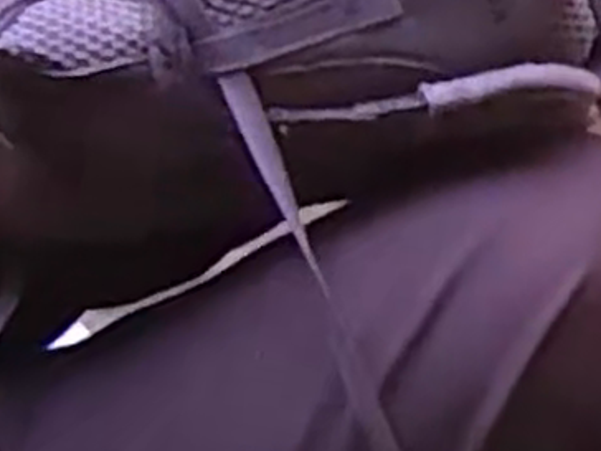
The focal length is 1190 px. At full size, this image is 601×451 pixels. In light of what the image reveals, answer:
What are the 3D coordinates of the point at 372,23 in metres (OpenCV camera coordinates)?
(0.020, -0.057, 0.336)

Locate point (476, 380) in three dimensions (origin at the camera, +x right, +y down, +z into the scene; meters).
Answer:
(0.049, 0.043, 0.334)

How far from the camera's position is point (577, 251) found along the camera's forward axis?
32.8 centimetres

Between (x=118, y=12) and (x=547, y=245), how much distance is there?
0.14m

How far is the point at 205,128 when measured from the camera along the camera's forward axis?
35.5cm

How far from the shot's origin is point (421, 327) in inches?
13.28

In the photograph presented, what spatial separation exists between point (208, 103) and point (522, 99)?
0.300ft

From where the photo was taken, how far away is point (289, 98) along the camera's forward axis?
347mm

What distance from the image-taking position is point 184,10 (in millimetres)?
344

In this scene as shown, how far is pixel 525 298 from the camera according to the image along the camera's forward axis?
331 mm

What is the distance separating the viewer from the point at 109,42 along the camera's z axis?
346 mm

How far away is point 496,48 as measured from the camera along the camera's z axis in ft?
1.12

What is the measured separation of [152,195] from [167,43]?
0.177 ft

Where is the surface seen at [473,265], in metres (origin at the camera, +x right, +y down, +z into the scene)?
(0.049, 0.011, 0.335)

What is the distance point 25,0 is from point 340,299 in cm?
12.5

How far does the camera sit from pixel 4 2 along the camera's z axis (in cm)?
34.8
